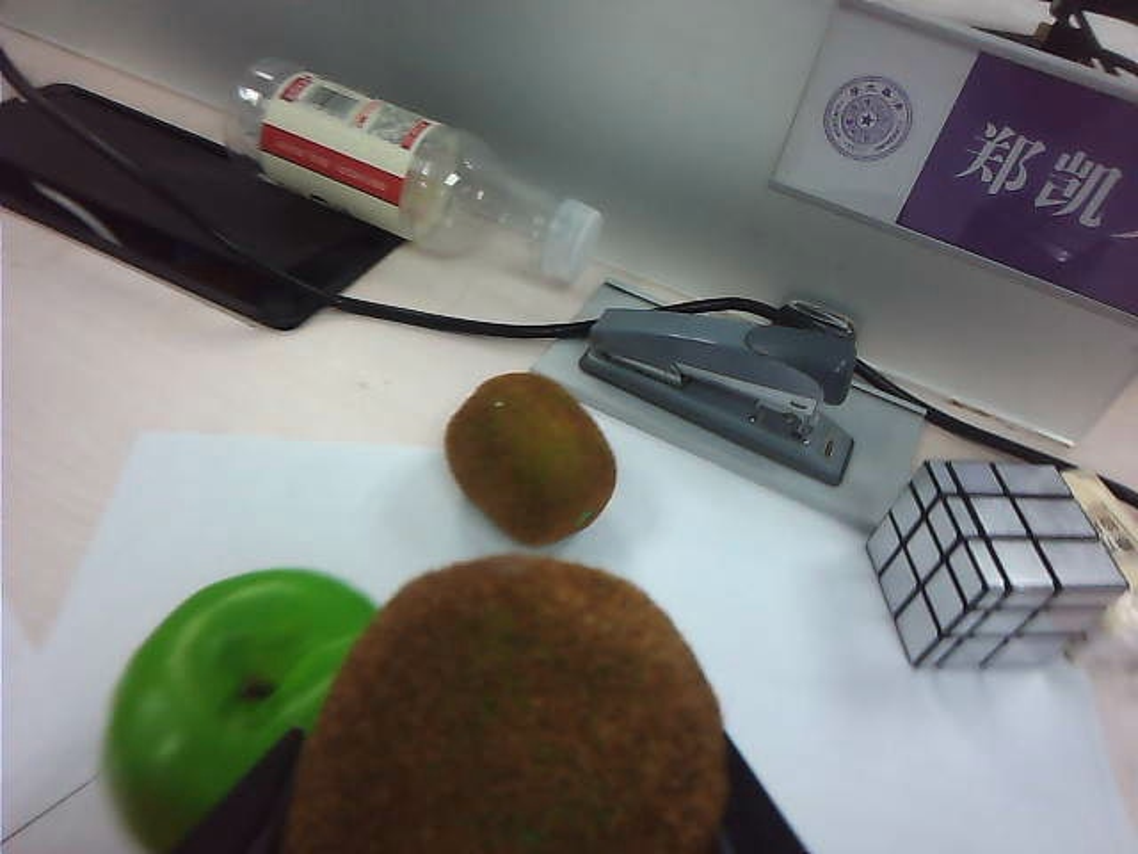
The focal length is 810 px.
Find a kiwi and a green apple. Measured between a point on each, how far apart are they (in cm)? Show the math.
Kiwi: at (523, 710), depth ≈ 8.0 cm
Green apple: at (235, 671), depth ≈ 20.6 cm
Difference across the image ≈ 8.9 cm
Depth difference = 20.6 − 8.0 = 12.6 cm
Straight-line distance = √(difference across the image² + depth difference²) = √(8.9² + 12.6²) = 15.4 cm
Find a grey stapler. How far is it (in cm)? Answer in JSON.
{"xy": [753, 383], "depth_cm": 36.4}
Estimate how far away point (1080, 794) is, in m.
0.290
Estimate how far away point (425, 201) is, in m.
0.420
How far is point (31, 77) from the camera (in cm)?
51.3
